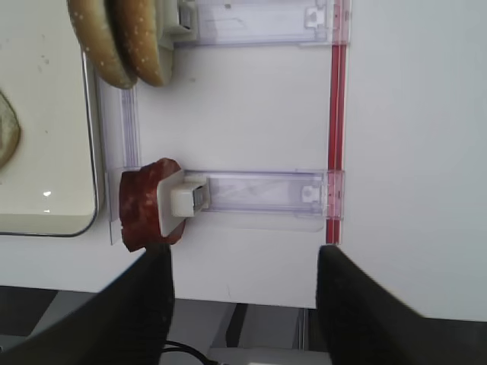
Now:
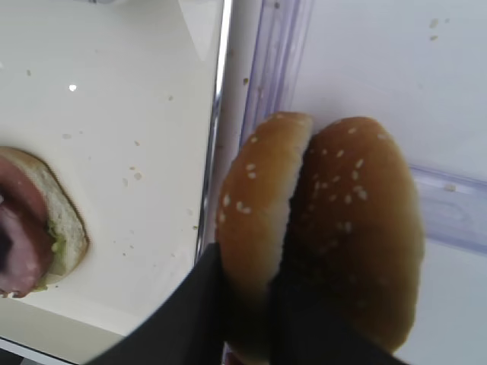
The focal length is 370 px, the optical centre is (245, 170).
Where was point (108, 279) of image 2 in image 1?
[37, 160]
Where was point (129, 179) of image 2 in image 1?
[42, 66]
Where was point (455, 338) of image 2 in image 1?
[275, 122]
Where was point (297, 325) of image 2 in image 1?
on the gripper
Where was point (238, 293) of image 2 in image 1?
out of view
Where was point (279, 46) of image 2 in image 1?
out of view
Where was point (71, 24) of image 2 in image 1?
out of view
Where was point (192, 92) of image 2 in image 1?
out of view
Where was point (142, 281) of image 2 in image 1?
[62, 152]
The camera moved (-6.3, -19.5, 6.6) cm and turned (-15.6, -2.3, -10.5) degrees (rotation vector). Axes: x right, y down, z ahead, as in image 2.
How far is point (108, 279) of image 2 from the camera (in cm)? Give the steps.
In image 1: (37, 160)
Lens distortion: small
With the camera's turn undone = (37, 160) rotated by (15.6, 2.3, 10.5) degrees = (59, 19)
Shift in y = 19 - 279 = -260 px
Pixels from centre = 19 - 170 = -151 px
Depth = (focal length * move down - pixels from centre * move ahead) / shift = (370 * (-19.5) - (-151) * 6.6) / (-260) = (-7215 - (-996.6)) / (-260) = -6218.4 / (-260) = 23.9 cm
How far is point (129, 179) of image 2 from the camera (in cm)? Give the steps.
In image 1: (42, 66)
Lens distortion: small
With the camera's turn undone = (42, 66) rotated by (15.6, 2.3, 10.5) degrees = (69, -91)
Shift in y = -91 - 179 = -270 px
Pixels from centre = -91 - 170 = -261 px
Depth = (focal length * move down - pixels from centre * move ahead) / shift = (370 * (-19.5) - (-261) * 6.6) / (-270) = (-7215 - (-1722.6)) / (-270) = -5492.4 / (-270) = 20.3 cm
